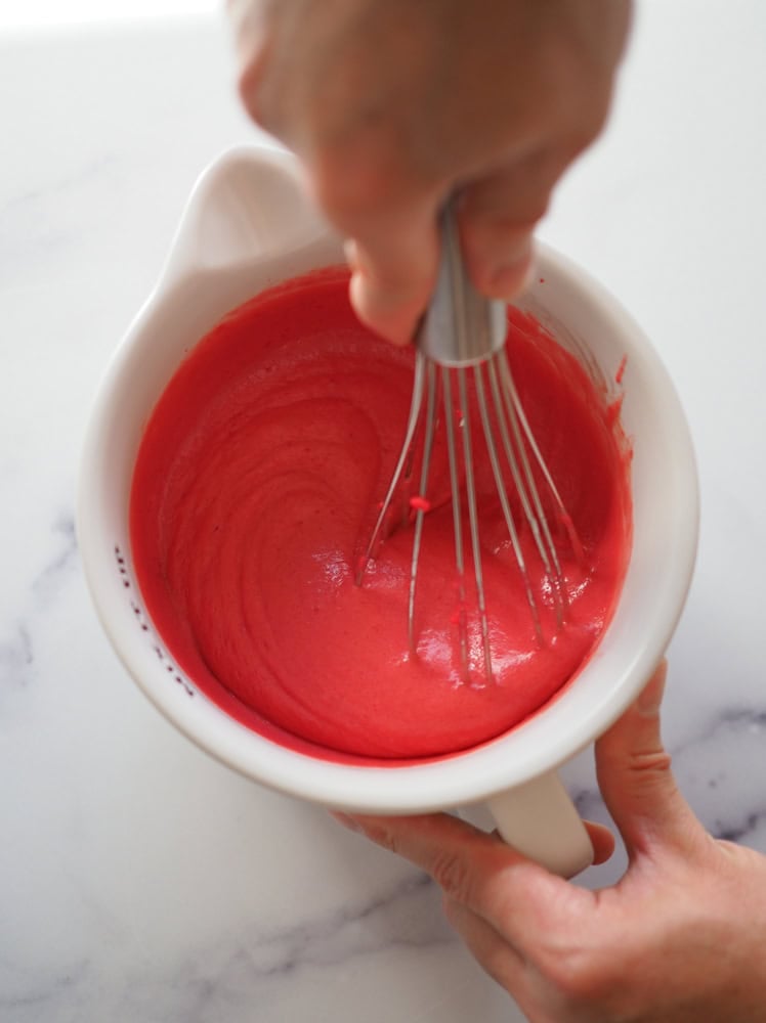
(1) what depth is the whisk wire located at (x=457, y=520) at
Give it in centimeters.
Solution: 47.5 centimetres
(2) How wide must the gripper open to fit around the whisk handle located at (x=459, y=309)? Give it in centimeters.
Solution: 2.1 centimetres
(3) depth from camera for the whisk handle located at (x=459, y=309)
Give it in centimeters.
Solution: 37.9 centimetres
(4) How wide is the whisk wire located at (x=457, y=520), for grasping purposes? Give it in centimeters.
Solution: 0.2 centimetres
